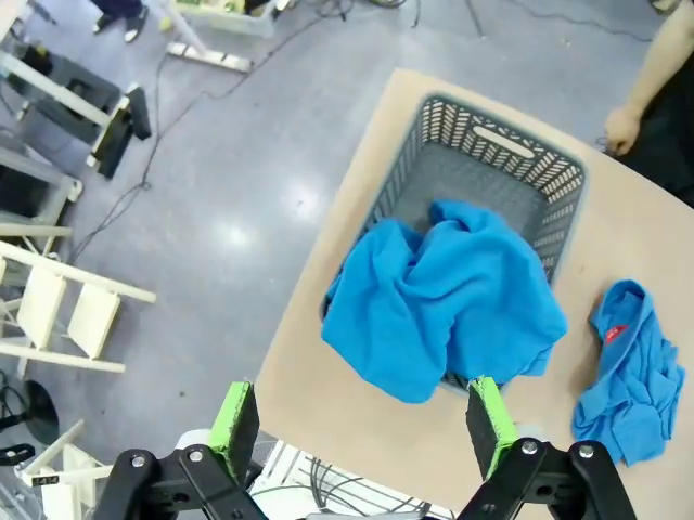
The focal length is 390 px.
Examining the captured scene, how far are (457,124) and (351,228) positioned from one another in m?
0.202

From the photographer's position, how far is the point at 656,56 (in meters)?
0.445

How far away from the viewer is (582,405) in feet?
1.540

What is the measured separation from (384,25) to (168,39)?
1114 mm

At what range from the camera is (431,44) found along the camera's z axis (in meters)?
1.461

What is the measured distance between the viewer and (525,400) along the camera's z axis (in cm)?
49.5

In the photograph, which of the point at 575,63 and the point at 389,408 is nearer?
the point at 389,408

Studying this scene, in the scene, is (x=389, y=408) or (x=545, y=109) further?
(x=545, y=109)

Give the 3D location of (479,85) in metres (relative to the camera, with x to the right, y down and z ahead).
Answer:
(0.529, -0.710, 1.414)

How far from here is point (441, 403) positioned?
0.511m

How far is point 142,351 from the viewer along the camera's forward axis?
1497 millimetres

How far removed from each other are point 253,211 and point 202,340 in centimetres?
54.8

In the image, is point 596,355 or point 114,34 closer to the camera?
point 596,355

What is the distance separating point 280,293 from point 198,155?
0.694m

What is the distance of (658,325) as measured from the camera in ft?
1.413

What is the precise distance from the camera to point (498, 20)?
1.431 metres

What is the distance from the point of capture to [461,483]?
494mm

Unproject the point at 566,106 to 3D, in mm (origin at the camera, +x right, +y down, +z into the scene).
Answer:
(895, -634, 1353)

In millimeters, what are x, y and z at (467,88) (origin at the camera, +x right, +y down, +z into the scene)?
(478, -692, 1419)

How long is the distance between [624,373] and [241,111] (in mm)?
1599

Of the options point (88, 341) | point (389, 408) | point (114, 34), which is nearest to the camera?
point (389, 408)

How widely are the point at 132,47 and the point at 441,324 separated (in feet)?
7.343

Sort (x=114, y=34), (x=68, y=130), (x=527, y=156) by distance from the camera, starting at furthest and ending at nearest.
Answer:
(x=114, y=34)
(x=68, y=130)
(x=527, y=156)
